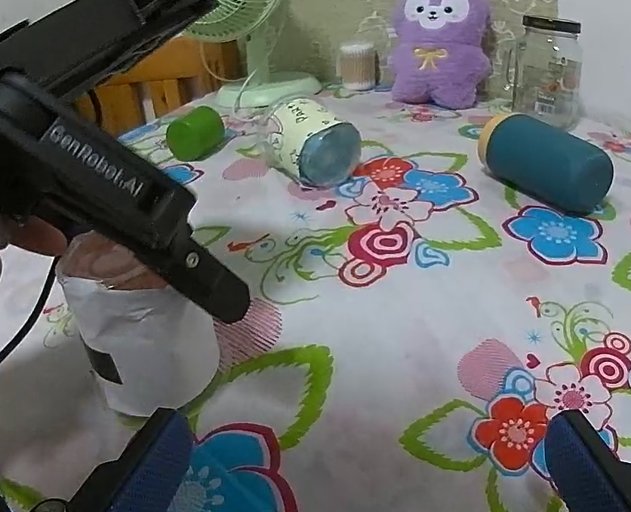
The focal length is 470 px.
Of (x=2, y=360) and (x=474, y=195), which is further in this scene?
(x=474, y=195)

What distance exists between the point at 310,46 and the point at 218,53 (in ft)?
0.578

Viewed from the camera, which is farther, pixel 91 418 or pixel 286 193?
pixel 286 193

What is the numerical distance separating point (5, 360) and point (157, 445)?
0.742 ft

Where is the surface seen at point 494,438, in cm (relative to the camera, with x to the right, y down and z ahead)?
(7.5, 7.7, 17.5)

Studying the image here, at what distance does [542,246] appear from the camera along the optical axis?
29.5 centimetres

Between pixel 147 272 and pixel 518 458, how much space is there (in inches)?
6.59

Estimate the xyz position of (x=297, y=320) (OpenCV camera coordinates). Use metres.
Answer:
(-0.010, 0.036, 0.256)

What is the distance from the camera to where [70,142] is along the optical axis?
119 mm

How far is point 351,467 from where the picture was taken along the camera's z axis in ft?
0.571

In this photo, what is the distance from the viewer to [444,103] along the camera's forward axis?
23.26 inches

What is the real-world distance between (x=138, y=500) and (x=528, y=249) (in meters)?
0.282

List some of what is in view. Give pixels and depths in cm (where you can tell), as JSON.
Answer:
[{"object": "paper-wrapped clear cup", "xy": [311, 142]}, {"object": "purple plush", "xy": [439, 36], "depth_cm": 55.7}, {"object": "green cup", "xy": [194, 133], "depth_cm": 47.7}]

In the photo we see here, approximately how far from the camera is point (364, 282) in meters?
0.278

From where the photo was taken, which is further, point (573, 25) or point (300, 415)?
point (573, 25)

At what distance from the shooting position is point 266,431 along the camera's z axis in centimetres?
19.4

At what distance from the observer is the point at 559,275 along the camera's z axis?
26.4cm

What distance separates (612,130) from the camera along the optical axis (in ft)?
1.692
